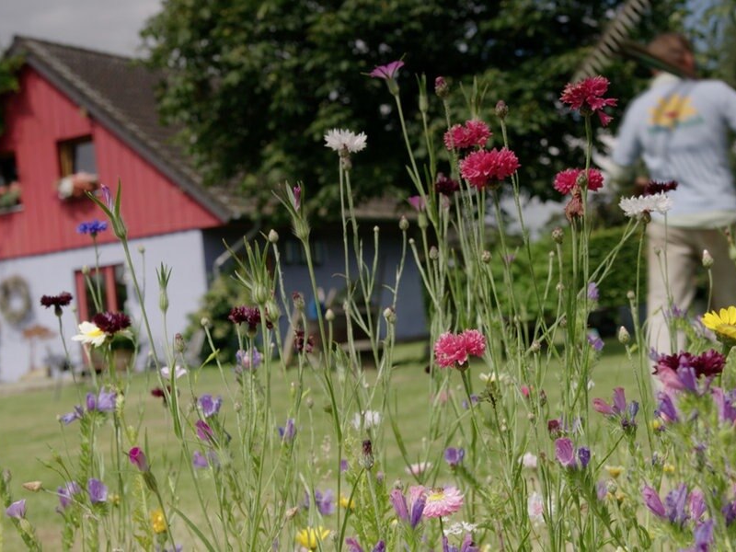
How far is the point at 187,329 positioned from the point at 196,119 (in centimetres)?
362

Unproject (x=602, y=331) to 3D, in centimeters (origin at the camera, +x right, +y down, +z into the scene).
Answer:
(343, 81, 1416)

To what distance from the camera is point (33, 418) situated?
9.70 m

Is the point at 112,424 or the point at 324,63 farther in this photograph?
the point at 324,63

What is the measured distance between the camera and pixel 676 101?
16.3 feet

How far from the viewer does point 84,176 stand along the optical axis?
18064 mm

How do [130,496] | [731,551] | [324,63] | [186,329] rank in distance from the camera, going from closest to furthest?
[731,551] < [130,496] < [324,63] < [186,329]

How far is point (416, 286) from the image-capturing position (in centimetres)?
2236

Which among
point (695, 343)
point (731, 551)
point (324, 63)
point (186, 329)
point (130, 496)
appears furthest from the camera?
point (186, 329)

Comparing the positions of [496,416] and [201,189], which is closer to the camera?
[496,416]

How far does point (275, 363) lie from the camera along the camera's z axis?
13094 mm

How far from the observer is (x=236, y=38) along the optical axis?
15135mm

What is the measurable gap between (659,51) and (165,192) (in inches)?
523

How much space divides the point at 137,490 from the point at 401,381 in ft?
25.7

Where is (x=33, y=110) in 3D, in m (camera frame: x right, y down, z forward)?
(-6.52, -3.22, 19.02)

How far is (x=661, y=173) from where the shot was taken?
5.08 metres

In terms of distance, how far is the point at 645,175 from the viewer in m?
6.28

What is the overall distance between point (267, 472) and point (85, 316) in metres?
21.0

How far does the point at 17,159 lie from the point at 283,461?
19.0m

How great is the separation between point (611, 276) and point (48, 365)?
10.4m

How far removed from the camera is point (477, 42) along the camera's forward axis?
14.6 metres

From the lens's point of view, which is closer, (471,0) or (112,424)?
(112,424)

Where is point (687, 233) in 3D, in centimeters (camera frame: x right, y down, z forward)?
(162, -22, 490)
